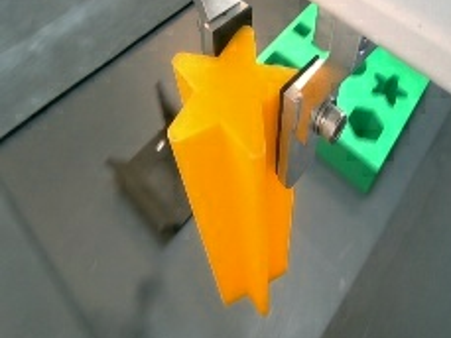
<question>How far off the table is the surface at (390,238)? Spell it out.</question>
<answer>two centimetres</answer>
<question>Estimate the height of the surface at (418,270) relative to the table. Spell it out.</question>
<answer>six centimetres</answer>
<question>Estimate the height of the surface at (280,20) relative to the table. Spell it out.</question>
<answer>zero centimetres</answer>
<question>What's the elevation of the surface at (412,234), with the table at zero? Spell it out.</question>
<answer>four centimetres</answer>
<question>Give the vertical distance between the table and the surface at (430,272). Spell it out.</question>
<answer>seven centimetres</answer>
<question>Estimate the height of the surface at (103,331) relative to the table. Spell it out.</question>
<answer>zero centimetres</answer>
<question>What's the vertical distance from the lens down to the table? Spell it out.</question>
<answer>thirty-eight centimetres</answer>
